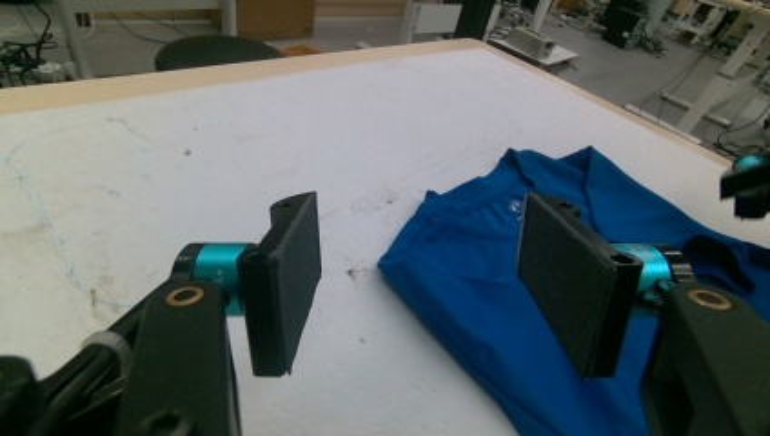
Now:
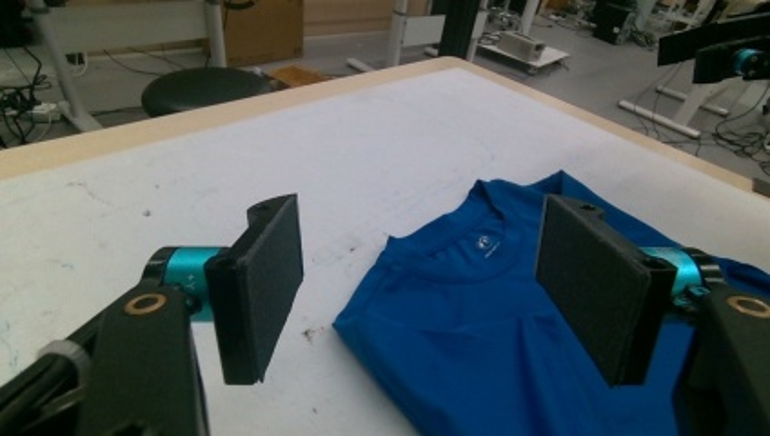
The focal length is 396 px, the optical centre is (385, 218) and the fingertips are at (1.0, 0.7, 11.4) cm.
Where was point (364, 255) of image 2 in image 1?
[401, 207]
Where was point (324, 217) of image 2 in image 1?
[360, 170]
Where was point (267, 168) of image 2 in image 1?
[302, 122]
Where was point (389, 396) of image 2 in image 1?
[431, 333]
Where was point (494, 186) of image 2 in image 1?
[525, 156]
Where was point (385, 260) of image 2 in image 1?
[426, 211]
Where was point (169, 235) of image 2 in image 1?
[211, 174]
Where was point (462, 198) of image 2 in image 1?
[493, 165]
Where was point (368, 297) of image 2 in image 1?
[408, 244]
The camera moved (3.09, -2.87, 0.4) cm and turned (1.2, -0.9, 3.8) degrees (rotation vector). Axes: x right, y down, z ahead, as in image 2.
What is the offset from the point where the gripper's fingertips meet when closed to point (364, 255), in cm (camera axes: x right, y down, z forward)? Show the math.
Match in image 1: (401, 207)
Lens distortion: small
Corrected for the turn = (401, 207) rotated by (-1.2, 0.9, -3.8) degrees = (407, 214)
Shift in x = 407 - 364 = 43 px
Pixels from centre = 407 - 385 = 22 px
Depth = (focal length * move right - pixels from centre * move ahead) / shift = (396 * 3.09 - 22 * 0.4) / 43 = (1223.64 - 8.8) / 43 = 1214.84 / 43 = 28.3 cm
Right of the camera = (x - centre x) * depth / focal length = (364 - 385) * 28.3 / 396 = -1.5 cm
Down from the camera = (y - centre y) * depth / focal length = (255 - 218) * 28.3 / 396 = 2.6 cm
Offset = (right, down, depth) - fingertips = (-1.5, 2.6, 28.3) - (1.0, 0.7, 11.4) = (-2.5, 1.9, 16.9) cm
Would the fingertips close on that exact spot? no
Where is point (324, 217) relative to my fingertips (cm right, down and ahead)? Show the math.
Match in image 1: (360, 170)
Lens distortion: small
Corrected for the turn = (360, 170) rotated by (-1.2, 0.9, -3.8) degrees = (363, 180)
Shift in x = 363 - 324 = 39 px
Pixels from centre = 363 - 385 = -22 px
Depth = (focal length * move right - pixels from centre * move ahead) / shift = (396 * 3.09 - (-22) * 0.4) / 39 = (1223.64 - (-8.8)) / 39 = 1232.44 / 39 = 31.6 cm
Right of the camera = (x - centre x) * depth / focal length = (324 - 385) * 31.6 / 396 = -4.9 cm
Down from the camera = (y - centre y) * depth / focal length = (217 - 218) * 31.6 / 396 = -0.1 cm
Offset = (right, down, depth) - fingertips = (-4.9, -0.1, 31.6) - (1.0, 0.7, 11.4) = (-5.9, -0.8, 20.2) cm
Would the fingertips close on that exact spot? no
